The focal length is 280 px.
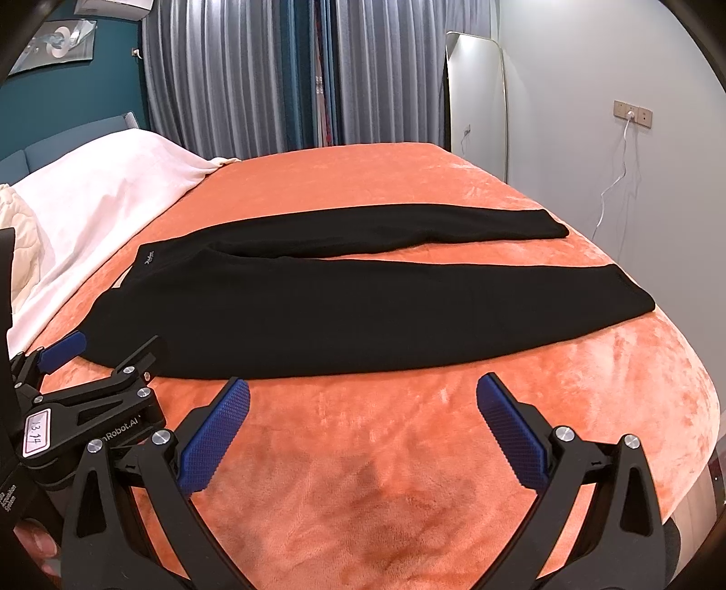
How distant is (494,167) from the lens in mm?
2028

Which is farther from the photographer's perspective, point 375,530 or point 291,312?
point 291,312

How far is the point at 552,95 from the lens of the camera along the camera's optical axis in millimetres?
1056

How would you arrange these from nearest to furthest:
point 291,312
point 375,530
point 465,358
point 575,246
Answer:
point 375,530, point 465,358, point 291,312, point 575,246

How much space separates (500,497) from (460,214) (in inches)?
18.23

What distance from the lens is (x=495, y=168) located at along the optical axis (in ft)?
6.611

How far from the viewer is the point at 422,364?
0.236 m

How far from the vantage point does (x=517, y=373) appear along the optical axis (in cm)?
21.5

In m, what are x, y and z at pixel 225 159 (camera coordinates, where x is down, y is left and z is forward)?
(-0.778, 0.790, 1.337)

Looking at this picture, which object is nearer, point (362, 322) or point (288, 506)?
point (288, 506)

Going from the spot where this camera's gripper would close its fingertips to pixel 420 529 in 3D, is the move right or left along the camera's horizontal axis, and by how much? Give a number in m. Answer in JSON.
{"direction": "right", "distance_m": 0.035}

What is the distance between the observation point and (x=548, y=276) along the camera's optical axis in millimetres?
320

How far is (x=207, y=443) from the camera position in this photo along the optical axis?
0.236 ft

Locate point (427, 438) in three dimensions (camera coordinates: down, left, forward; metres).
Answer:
(0.103, -0.047, 0.179)

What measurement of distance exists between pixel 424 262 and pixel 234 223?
0.374 metres

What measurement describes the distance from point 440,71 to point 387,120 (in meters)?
0.576

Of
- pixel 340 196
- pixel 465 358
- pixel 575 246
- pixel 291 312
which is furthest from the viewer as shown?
pixel 340 196

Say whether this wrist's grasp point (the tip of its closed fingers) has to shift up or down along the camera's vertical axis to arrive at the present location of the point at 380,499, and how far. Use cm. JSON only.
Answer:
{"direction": "down", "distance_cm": 9.4}

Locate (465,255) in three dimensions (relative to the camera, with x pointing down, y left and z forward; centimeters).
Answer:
(-5.7, -14.7, 38.0)

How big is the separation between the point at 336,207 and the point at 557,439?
0.566 m

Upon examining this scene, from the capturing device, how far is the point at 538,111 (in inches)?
49.27

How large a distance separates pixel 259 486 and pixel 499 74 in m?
2.583

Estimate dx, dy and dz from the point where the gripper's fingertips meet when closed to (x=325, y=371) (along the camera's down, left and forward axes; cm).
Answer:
(3.0, 3.3, 10.7)

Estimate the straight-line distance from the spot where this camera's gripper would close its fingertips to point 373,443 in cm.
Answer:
8.7

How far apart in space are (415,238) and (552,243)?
0.257m

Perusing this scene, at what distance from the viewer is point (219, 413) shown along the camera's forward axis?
8.4cm

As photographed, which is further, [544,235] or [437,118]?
[437,118]
